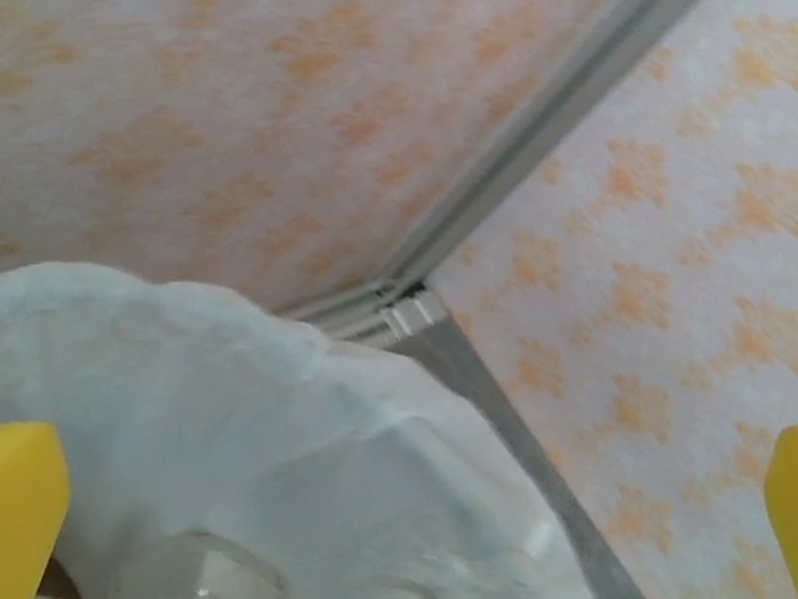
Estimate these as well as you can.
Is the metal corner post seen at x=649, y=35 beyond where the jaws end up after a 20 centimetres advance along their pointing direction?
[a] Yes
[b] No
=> [a] Yes
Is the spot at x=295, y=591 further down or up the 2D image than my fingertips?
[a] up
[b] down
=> [b] down
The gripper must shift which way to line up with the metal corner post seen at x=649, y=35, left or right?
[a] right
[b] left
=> [a] right
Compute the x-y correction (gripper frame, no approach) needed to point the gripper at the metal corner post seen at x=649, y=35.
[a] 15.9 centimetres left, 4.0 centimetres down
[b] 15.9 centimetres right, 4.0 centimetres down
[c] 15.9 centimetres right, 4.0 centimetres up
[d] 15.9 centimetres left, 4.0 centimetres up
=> [b] 15.9 centimetres right, 4.0 centimetres down
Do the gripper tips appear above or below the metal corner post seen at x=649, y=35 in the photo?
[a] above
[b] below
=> [b] below
